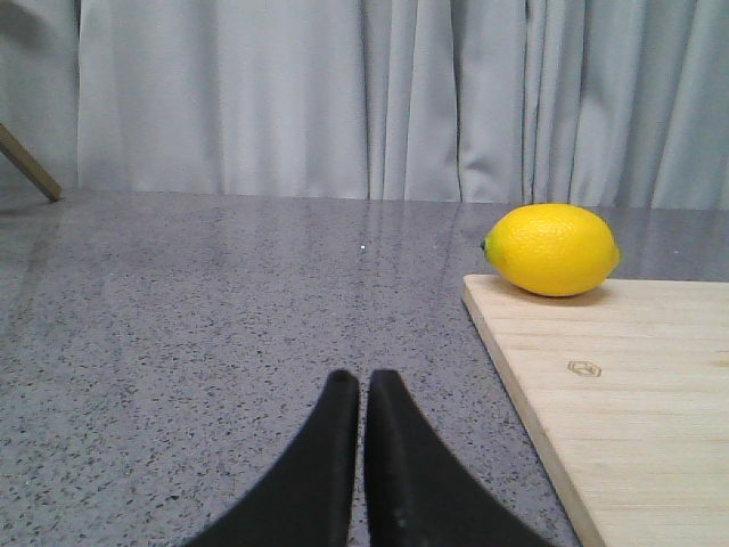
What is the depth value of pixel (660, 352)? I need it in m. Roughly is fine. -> around 0.33m
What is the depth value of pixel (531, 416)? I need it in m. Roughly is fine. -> around 0.27m
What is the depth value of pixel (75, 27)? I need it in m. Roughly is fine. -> around 0.65m
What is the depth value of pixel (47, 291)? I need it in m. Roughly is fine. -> around 0.42m
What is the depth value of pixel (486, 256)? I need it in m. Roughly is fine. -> around 0.40m
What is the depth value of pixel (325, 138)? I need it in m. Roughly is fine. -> around 0.71m
